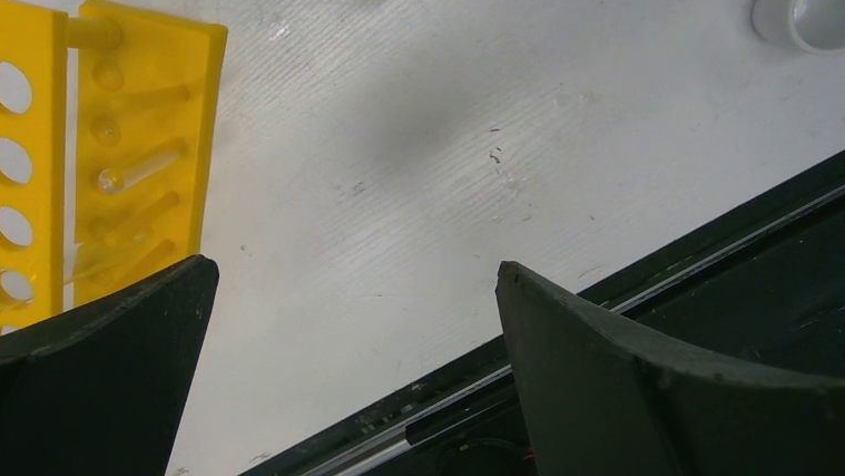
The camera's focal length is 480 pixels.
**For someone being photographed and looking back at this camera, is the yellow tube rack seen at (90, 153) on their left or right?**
Right.

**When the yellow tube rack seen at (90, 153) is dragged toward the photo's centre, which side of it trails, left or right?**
Left.

